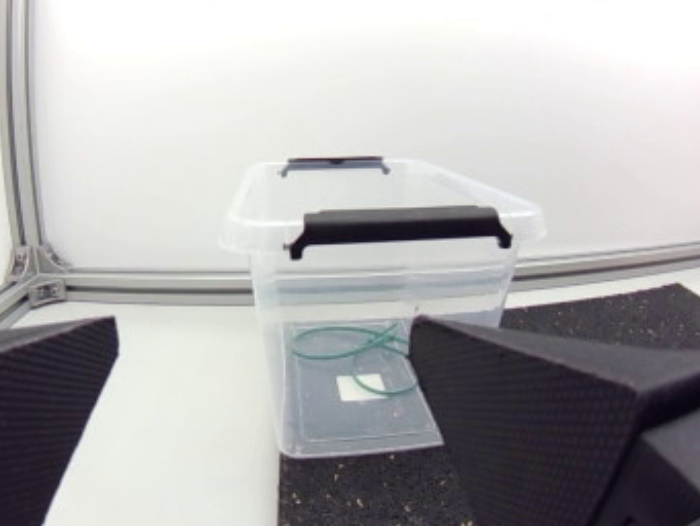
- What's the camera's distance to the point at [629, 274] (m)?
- Close to 0.680 m.
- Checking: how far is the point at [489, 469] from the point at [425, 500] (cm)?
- ~23.0 cm
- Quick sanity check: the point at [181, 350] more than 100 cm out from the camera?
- no
